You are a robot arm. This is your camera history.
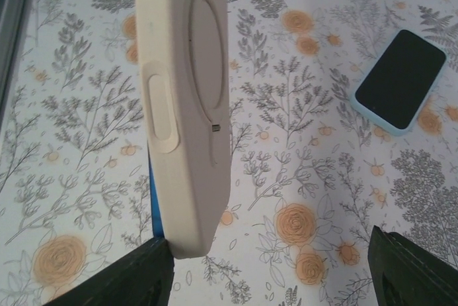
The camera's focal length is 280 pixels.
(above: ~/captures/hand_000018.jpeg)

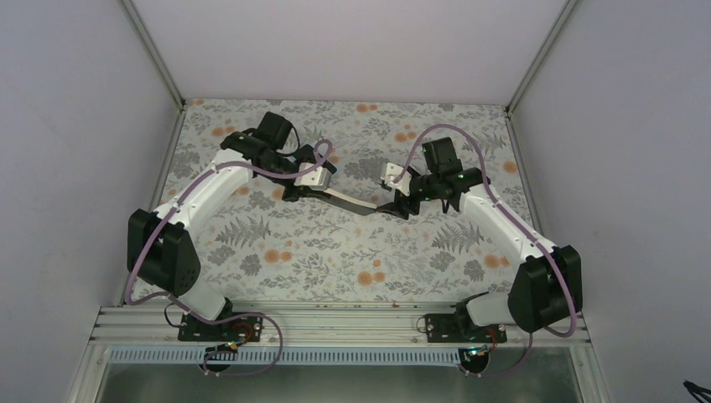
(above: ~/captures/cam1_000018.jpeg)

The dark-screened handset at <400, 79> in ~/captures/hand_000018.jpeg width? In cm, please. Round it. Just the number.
7
